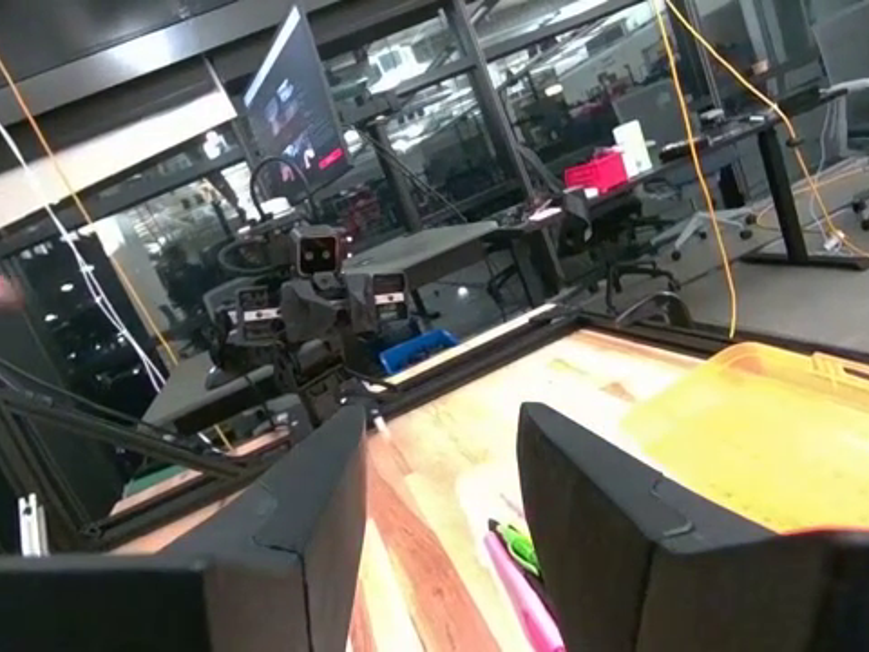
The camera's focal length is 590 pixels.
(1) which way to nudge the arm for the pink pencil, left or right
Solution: Should be right.
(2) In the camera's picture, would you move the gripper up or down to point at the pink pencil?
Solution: Camera frame says down.
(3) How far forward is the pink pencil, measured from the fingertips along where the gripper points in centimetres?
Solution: 21.7 cm in the pointing direction.
